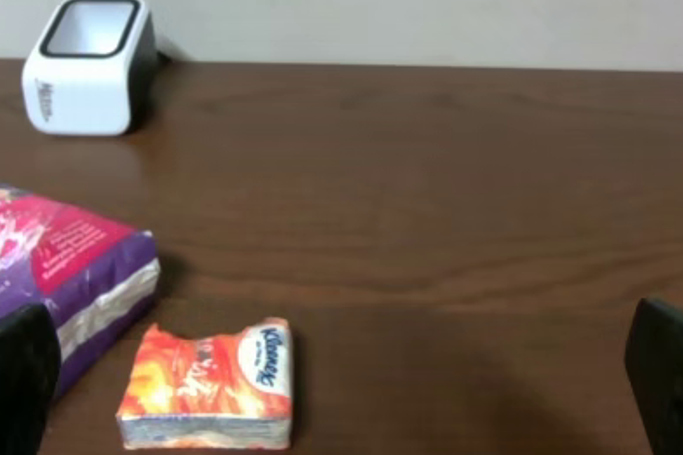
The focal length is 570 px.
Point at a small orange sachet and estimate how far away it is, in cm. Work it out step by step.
Location: (206, 398)
Edges: (129, 383), (290, 383)
Span in the image = 290 - 129 = 161 px
True span: about 6.7 cm
Distance from the camera = focal length * true span / span in the image = 570 * 6.7 / 161 = 23.7 cm
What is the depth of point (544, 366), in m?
0.279
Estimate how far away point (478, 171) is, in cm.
42.8
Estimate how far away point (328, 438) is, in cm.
24.8
